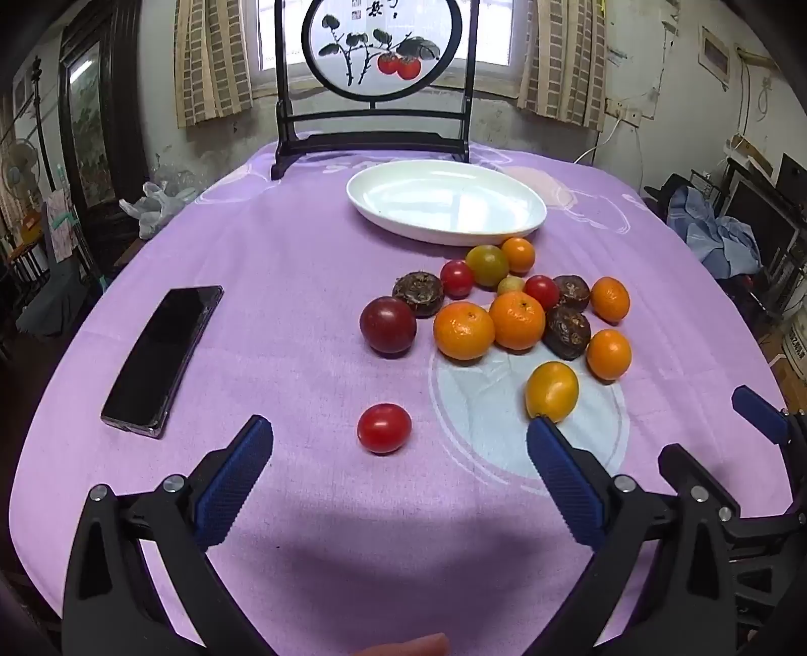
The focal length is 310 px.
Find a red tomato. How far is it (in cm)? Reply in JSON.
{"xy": [385, 424], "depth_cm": 16.1}
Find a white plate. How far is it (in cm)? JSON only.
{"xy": [438, 201], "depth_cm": 39.3}
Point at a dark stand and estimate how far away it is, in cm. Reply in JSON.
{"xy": [292, 147], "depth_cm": 50.4}
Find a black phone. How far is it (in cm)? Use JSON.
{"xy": [144, 390], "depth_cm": 17.8}
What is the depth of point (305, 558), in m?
0.13
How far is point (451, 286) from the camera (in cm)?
25.3
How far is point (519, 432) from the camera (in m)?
0.18
